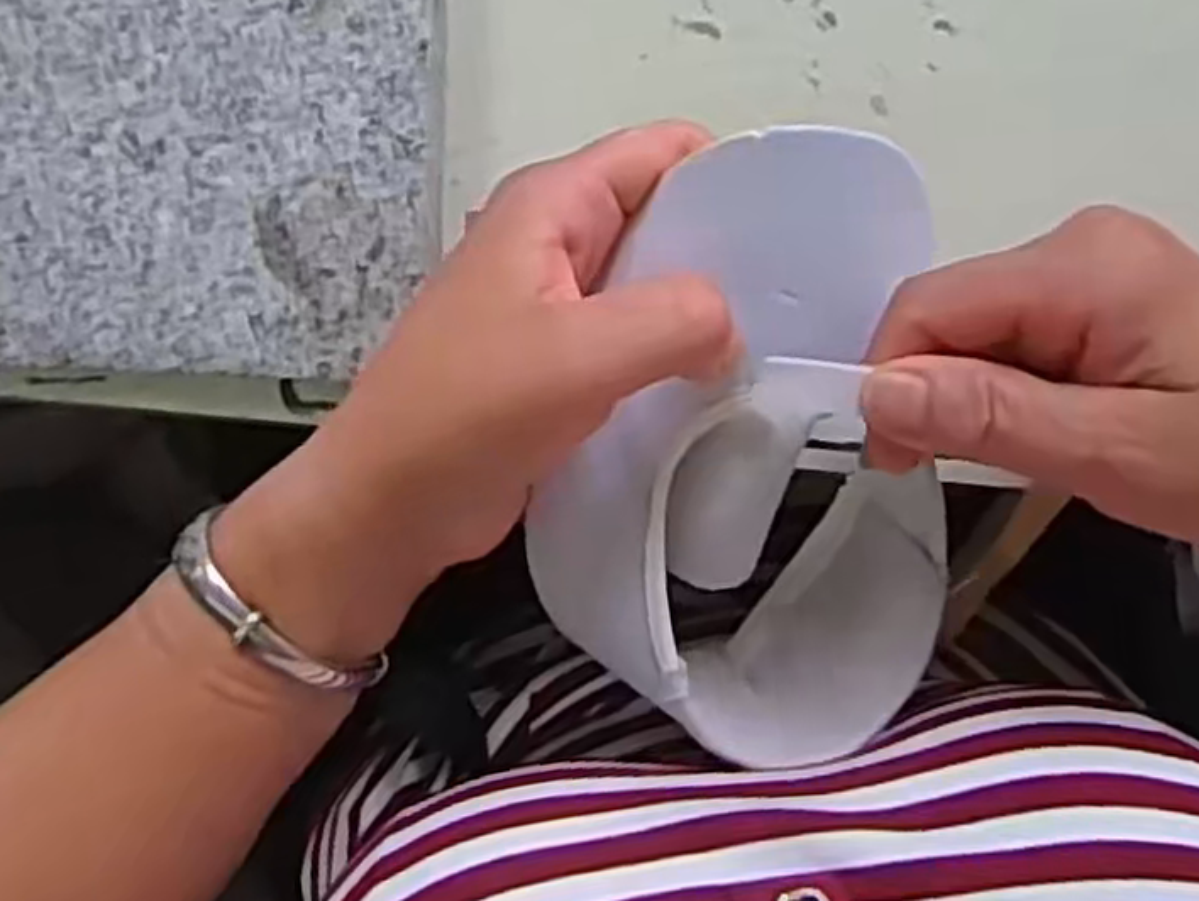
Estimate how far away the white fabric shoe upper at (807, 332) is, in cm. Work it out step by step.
Opposite edges: (754, 131), (750, 768)
Physical size ≈ 16.7 cm
Size in pixels = √((754 - 750)² + (768 - 131)²) = 637 px
Focal length ≈ 1200 px
Distance from the camera = focal length · physical size / size in pixels = 1200 · 16.7 / 637 = 31.5 cm
